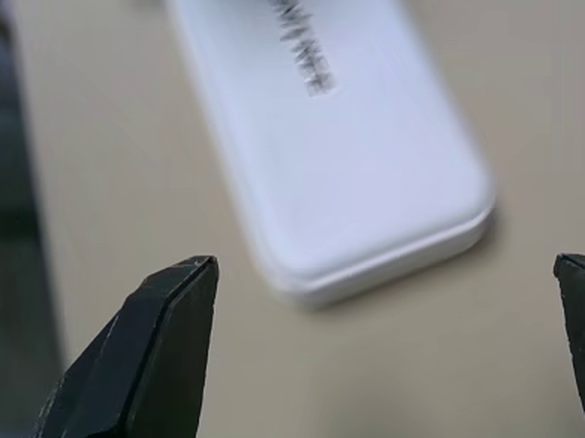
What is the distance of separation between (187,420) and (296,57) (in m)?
0.165

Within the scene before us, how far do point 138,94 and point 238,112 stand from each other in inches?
2.25

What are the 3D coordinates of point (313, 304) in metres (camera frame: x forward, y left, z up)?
(0.213, -0.008, -0.031)

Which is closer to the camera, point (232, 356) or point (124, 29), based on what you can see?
point (232, 356)

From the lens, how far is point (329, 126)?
22.1 cm

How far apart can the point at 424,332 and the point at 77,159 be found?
6.19 inches

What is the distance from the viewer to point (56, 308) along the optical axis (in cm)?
22.7

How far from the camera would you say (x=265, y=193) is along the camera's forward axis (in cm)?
21.6

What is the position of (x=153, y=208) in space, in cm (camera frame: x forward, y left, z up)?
(23.8, 5.5, 0.4)

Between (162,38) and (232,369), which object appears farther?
(162,38)

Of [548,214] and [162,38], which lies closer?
[548,214]

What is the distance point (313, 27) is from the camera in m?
0.239

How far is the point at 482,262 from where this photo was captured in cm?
21.2

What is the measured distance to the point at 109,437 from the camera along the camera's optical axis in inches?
2.98

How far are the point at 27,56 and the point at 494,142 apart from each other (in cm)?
20.9

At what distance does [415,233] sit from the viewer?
0.674 feet

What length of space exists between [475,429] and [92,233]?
0.526ft

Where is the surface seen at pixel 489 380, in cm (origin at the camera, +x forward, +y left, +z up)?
(19.5, -6.8, -5.6)

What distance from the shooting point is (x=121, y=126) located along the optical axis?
25.6 cm

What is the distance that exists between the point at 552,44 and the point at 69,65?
211mm

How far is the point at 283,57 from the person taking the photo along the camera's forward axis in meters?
0.235
